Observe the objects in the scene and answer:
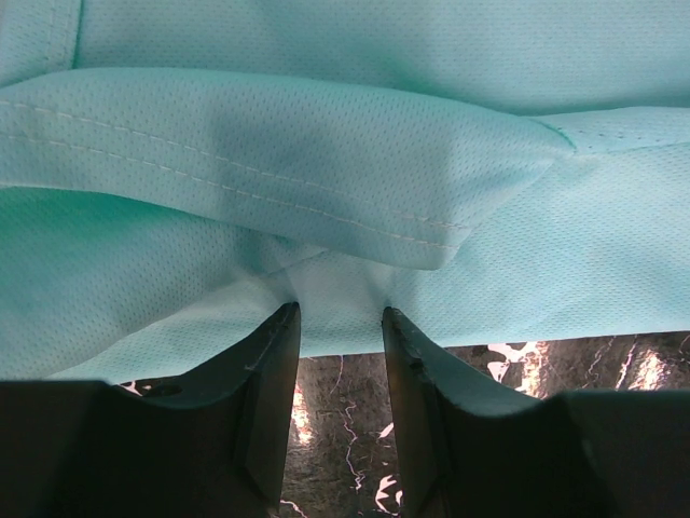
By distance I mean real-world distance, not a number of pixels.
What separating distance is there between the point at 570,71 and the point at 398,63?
4.6 centimetres

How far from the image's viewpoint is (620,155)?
4.72 inches

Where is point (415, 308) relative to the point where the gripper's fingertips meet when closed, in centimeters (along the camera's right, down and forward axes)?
(2.6, -0.4, -0.2)

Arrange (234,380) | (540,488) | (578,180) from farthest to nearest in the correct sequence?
(578,180) > (234,380) > (540,488)

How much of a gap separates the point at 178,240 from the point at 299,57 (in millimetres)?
58

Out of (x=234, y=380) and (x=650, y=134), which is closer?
(x=234, y=380)

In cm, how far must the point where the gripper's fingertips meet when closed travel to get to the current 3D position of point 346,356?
2.4

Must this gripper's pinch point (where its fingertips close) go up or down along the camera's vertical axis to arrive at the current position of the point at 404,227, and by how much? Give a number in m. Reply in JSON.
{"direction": "up", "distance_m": 0.028}

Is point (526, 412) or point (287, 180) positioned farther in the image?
point (287, 180)

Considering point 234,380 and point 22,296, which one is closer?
point 234,380

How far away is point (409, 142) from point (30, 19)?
0.093m

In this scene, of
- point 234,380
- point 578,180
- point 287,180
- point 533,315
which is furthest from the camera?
point 533,315

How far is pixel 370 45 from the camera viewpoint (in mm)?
105

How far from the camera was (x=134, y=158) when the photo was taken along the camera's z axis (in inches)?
3.73

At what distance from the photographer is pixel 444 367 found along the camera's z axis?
0.297 ft

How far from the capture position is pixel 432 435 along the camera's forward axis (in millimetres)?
68

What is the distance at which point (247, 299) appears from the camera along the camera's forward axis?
14.4 cm

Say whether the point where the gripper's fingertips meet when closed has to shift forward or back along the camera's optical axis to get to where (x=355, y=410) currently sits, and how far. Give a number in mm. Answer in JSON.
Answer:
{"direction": "forward", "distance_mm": 34}

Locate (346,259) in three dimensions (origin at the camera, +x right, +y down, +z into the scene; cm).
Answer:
(0.0, -0.1, 13.9)

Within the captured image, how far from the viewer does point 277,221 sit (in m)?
0.110

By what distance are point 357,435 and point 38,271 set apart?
0.143 m

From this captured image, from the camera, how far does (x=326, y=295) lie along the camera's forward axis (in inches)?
5.71

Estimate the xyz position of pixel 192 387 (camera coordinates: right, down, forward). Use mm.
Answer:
(-28, 22, 75)

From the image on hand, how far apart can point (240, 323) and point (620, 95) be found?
0.443ft

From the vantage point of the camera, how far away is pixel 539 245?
13.4cm

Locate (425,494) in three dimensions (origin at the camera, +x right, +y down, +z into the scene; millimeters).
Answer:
(14, 41, 74)

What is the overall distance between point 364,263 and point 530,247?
53mm
